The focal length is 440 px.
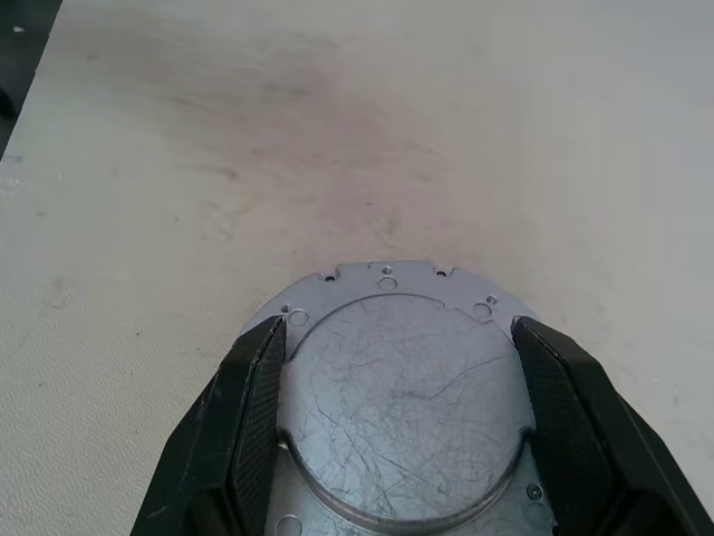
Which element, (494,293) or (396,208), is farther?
(396,208)

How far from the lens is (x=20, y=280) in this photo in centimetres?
12.6

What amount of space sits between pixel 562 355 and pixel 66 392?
0.12 metres

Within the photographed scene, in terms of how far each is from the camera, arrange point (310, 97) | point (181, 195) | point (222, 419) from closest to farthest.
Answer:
point (222, 419), point (181, 195), point (310, 97)

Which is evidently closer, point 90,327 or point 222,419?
point 222,419

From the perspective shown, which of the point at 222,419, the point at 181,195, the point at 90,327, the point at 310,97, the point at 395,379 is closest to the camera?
the point at 222,419

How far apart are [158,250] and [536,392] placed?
0.373 feet

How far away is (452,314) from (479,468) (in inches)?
1.39

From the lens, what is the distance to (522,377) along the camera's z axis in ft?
0.32

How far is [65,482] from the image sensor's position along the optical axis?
3.83 inches

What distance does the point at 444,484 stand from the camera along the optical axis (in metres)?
0.08

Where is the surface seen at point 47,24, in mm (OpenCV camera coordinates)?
(-144, -114, 206)

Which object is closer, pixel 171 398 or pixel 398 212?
pixel 171 398

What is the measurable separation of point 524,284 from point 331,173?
3.17 inches

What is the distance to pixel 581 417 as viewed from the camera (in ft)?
0.24

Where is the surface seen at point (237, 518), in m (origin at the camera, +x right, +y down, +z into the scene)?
(-0.017, 0.038, 0.065)

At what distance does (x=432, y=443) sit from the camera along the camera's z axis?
0.09 m

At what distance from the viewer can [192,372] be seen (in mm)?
116

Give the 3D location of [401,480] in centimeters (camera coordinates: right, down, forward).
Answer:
(0.9, 4.1, 8.3)

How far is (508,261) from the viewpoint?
0.15 metres

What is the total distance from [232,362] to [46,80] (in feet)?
0.57

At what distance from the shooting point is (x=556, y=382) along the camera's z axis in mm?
82

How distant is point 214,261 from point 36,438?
0.06 meters
